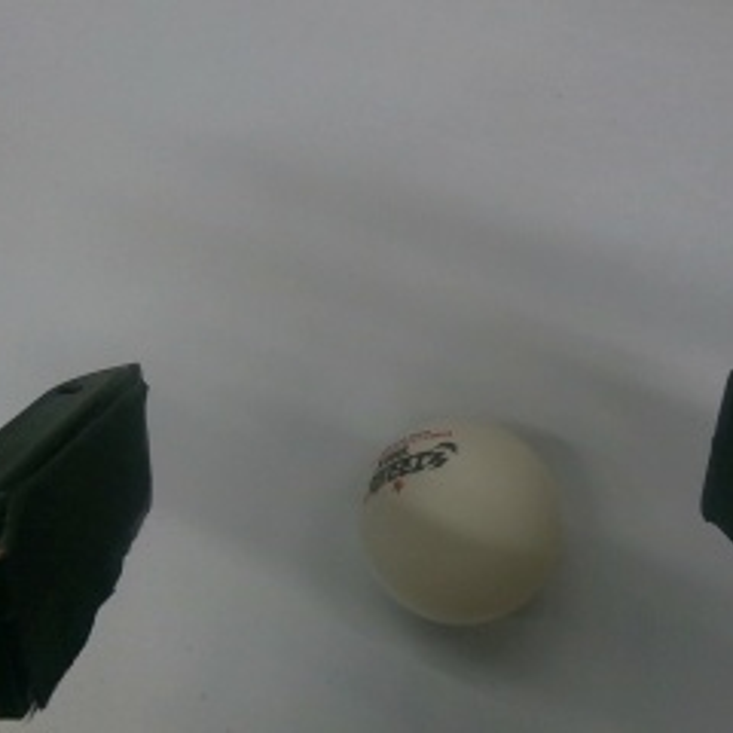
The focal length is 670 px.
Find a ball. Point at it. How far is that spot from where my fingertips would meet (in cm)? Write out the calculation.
Where the fingertips would meet: pixel (411, 404), depth ≈ 11.2 cm
Ball: pixel (459, 520), depth ≈ 12.0 cm
Ahead = object depth - fingertip depth = 12.0 - 11.2 = 0.8 cm
Right of the fingertips ≈ 0.9 cm
Down from the fingertips ≈ 2.1 cm
Total distance = √(ahead² + right² + down²) = √(0.8² + 0.9² + 2.1²) = 2.4 cm
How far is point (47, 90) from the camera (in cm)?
21.6
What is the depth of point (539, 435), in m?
0.16
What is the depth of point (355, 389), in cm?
17.1
